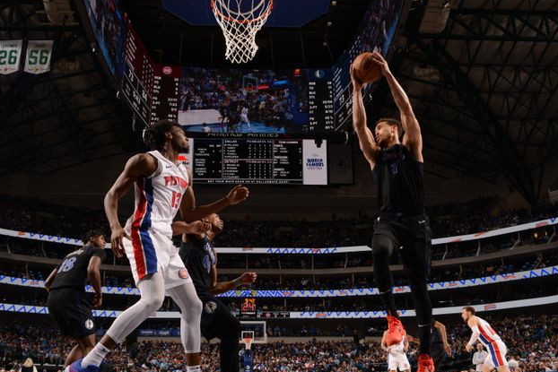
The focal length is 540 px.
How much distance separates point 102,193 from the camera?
3530cm

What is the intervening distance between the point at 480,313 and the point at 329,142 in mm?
15788

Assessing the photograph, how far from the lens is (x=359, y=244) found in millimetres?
34436

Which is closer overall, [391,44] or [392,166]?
[392,166]

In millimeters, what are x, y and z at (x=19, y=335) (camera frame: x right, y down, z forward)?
(-13868, 8001, 28287)

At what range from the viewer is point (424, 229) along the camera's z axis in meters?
4.32

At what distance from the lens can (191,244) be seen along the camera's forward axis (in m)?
5.27

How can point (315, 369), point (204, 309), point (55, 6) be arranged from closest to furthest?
point (204, 309) → point (55, 6) → point (315, 369)

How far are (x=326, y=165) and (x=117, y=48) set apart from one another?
910cm

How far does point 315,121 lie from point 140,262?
59.6 ft

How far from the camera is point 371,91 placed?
816 inches

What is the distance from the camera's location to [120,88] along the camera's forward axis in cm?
1853

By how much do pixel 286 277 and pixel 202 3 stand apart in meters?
19.6

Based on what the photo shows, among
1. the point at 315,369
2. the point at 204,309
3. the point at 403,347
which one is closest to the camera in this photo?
the point at 204,309

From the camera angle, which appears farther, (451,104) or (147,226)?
(451,104)

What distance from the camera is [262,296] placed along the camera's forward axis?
3228 centimetres

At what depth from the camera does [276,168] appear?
21.8 metres

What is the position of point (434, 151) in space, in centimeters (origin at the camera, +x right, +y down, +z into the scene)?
(970, -217, 3366)

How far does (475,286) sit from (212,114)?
19309 millimetres

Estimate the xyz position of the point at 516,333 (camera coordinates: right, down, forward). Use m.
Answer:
(12.05, 7.52, 27.20)

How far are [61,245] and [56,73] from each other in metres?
13.8

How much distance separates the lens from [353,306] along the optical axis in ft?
116

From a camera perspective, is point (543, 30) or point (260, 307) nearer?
point (543, 30)
